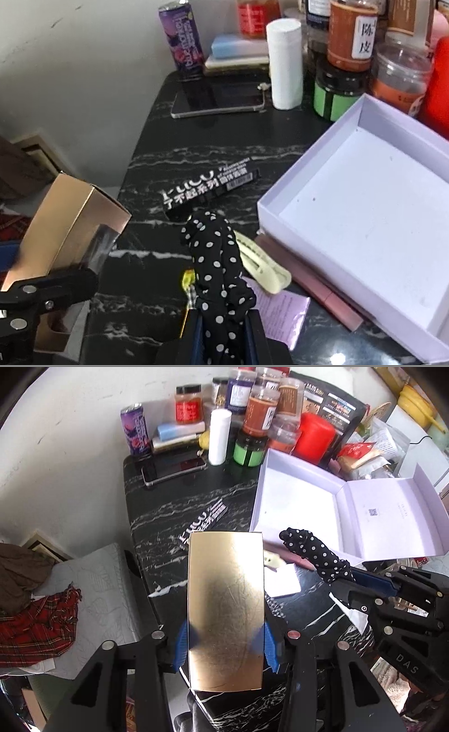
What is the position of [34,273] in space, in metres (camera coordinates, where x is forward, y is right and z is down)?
(0.122, -0.102, 0.043)

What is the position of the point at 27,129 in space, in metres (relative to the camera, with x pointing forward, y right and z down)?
(0.698, -0.581, -0.191)

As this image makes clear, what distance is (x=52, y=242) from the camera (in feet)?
0.420

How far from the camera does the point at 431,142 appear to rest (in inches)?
11.09

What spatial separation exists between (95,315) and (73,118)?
582 mm

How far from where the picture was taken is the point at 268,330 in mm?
214

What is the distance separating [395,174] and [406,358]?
0.213m

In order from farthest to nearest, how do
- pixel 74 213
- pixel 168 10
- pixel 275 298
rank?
pixel 168 10
pixel 275 298
pixel 74 213

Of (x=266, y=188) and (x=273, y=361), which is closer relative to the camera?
(x=273, y=361)

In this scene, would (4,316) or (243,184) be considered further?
(243,184)

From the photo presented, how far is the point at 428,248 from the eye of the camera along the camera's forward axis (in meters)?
0.244

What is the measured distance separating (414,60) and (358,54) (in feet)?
0.236

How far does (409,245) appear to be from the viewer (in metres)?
0.250

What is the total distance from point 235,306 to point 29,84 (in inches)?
29.52

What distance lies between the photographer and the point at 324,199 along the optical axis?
0.299m

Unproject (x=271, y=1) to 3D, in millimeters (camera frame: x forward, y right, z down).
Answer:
(382, 72, -292)

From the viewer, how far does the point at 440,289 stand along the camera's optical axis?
0.214 m

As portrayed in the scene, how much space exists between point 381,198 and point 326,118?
0.147m

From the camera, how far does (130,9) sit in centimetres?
44.6

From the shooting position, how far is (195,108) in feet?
1.429

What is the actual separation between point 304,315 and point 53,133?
79.7 centimetres

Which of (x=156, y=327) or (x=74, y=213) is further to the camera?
(x=156, y=327)

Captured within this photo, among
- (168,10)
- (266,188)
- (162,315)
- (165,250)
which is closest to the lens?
(162,315)
